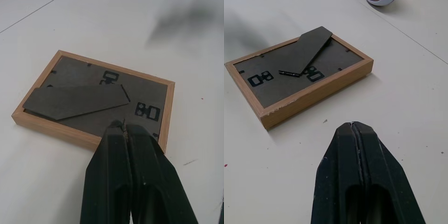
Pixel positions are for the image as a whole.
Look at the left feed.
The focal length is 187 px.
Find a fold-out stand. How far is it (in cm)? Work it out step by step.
Position in the image: (75, 100)
Edges: (23, 105), (129, 100)
Span in pixels = sqrt((129 - 23)^2 + (105 - 100)^2) = 106 px
Actual span: about 9.9 cm
Distance from the camera = focal length * actual span / span in pixels = 187 * 9.9 / 106 = 17.5 cm
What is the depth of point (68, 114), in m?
0.166
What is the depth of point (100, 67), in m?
0.206
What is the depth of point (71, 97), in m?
0.176
